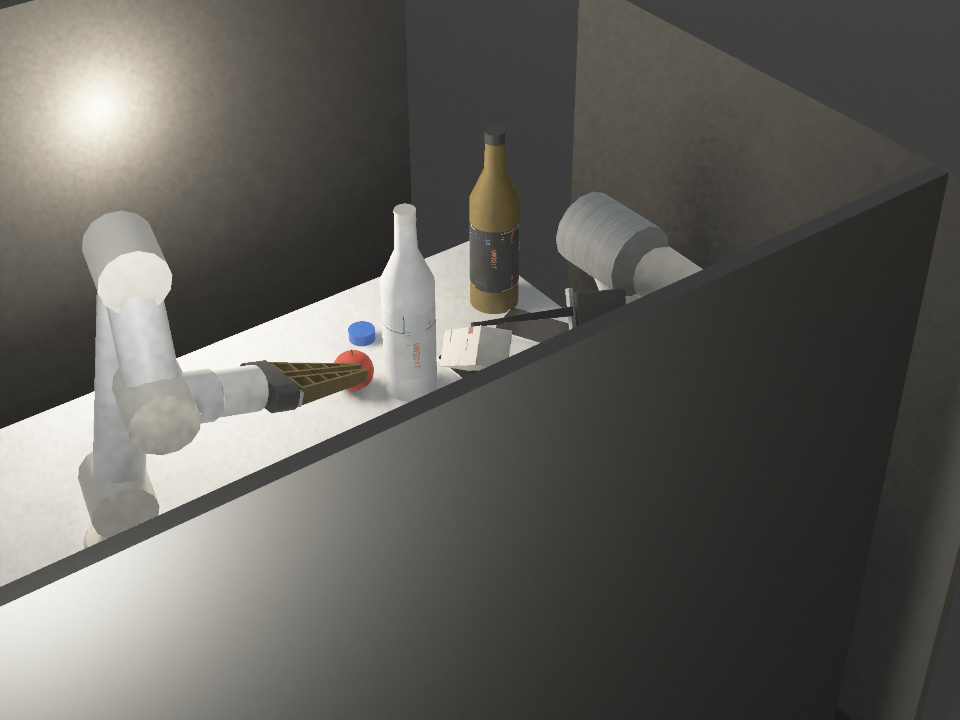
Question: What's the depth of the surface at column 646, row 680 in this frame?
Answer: 1.9 meters

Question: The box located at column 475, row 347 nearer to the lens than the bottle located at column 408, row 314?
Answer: yes

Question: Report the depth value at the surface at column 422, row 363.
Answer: 2.2 meters

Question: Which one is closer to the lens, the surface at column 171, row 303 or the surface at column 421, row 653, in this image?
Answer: the surface at column 421, row 653

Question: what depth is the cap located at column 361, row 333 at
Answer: 2.3 meters

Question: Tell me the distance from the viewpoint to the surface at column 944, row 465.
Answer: 2.2 meters

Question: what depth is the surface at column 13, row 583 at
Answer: 1.2 meters

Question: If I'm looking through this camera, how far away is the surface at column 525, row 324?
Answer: 2.4 meters

